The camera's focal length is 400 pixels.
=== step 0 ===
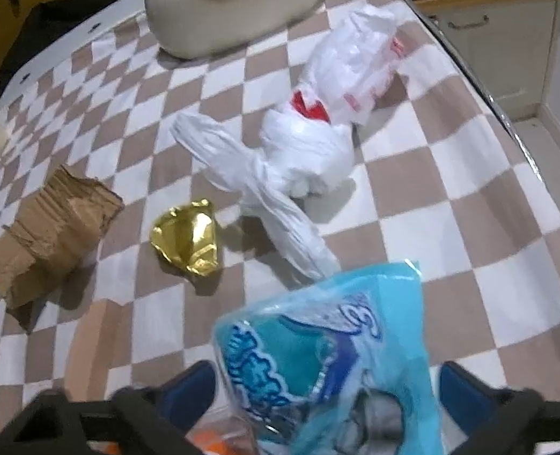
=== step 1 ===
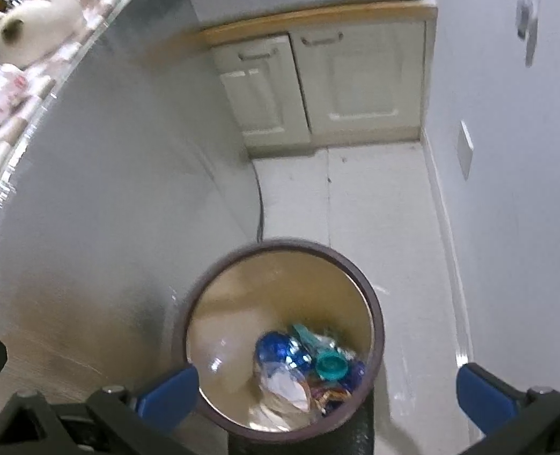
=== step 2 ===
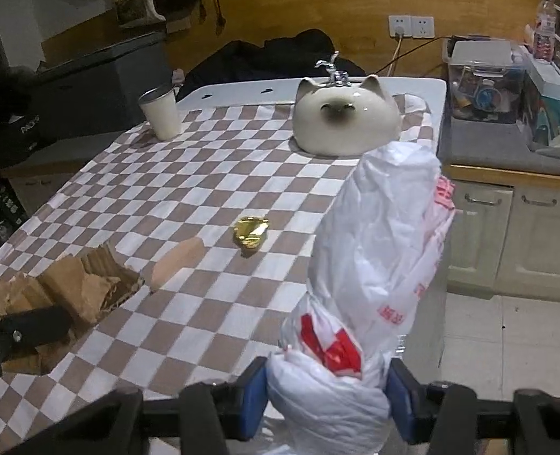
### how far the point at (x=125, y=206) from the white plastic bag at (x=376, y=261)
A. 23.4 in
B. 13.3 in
A

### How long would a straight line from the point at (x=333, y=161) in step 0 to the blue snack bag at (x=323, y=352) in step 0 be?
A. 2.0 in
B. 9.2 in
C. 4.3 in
C

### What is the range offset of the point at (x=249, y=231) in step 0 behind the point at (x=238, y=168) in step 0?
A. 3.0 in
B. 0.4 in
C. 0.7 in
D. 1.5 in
D

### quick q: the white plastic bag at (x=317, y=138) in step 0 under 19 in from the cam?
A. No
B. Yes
B

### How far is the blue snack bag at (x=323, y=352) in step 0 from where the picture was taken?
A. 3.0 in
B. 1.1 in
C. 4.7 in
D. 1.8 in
C

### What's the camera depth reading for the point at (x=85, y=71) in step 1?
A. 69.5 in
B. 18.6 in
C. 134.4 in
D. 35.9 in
B

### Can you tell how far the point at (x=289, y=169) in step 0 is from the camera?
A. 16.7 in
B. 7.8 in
B

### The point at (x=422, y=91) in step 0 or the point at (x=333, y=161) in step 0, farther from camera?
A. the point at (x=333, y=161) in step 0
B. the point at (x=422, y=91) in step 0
B

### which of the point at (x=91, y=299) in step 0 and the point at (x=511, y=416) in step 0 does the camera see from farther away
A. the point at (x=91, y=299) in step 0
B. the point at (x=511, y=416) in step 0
A

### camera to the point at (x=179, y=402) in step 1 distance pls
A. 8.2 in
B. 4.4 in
B

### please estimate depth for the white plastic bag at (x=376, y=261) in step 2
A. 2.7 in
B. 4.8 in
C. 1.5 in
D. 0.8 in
B

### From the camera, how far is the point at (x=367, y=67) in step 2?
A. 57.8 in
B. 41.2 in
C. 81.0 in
A

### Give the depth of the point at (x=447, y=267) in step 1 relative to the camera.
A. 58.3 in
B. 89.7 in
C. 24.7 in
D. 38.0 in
D

